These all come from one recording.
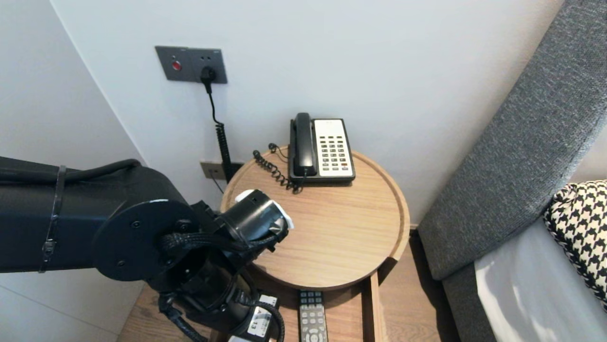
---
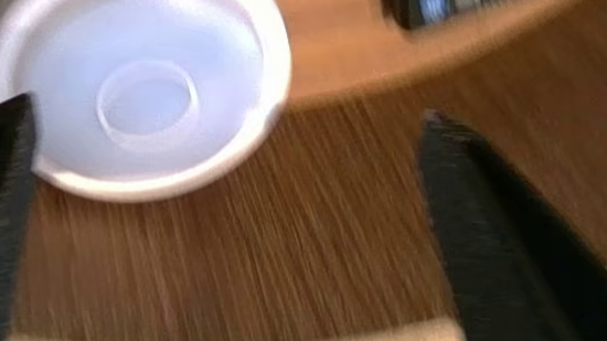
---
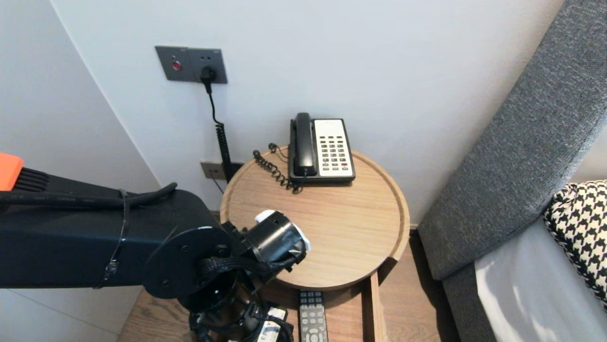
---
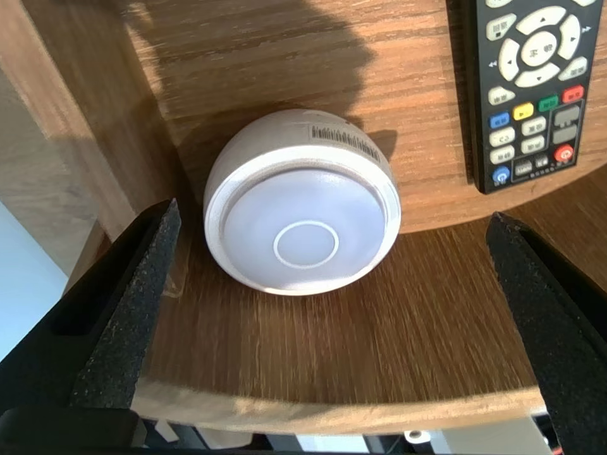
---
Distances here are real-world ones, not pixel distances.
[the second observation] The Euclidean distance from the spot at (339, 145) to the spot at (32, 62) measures 12.2 centimeters.
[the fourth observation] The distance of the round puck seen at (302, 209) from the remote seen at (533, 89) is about 11.3 centimeters.
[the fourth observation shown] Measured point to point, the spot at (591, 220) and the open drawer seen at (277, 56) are 17.6 centimeters apart.
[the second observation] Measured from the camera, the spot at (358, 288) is 21.4 centimeters away.
